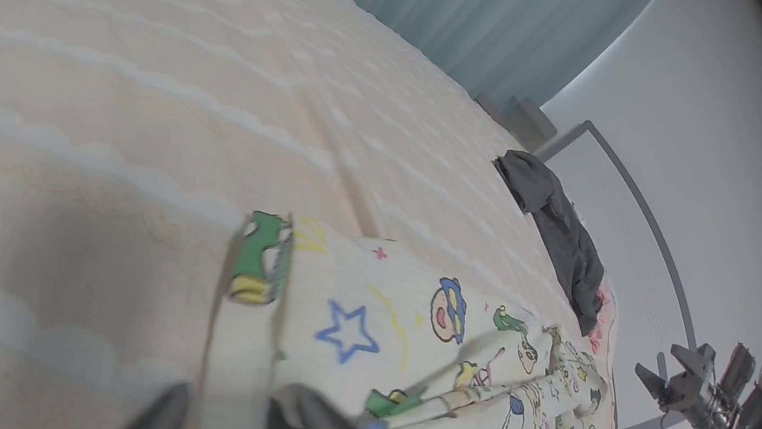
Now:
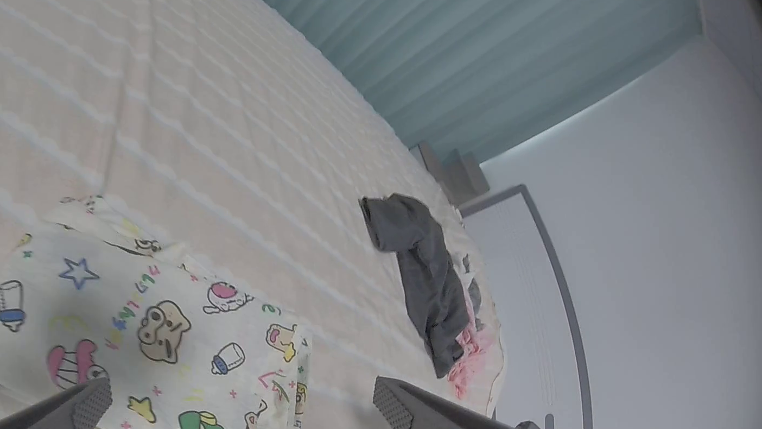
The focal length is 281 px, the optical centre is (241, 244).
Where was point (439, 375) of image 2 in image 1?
[584, 332]
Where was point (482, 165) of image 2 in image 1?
[542, 108]
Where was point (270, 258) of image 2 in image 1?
[488, 238]
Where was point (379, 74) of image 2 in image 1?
[429, 32]
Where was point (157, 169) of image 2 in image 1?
[375, 144]
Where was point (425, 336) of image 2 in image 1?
[570, 293]
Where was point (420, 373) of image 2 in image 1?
[576, 333]
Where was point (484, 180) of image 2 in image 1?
[549, 122]
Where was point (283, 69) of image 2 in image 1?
[370, 35]
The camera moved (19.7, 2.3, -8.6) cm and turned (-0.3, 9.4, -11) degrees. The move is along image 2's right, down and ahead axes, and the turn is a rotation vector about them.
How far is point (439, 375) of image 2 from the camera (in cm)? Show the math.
Match in image 1: (584, 332)
Lens distortion: too large to triangulate
Depth by eye ≈ 59.2 cm
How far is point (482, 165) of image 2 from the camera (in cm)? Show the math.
Match in image 1: (542, 108)
Lens distortion: too large to triangulate
Depth by eye ≈ 146.8 cm
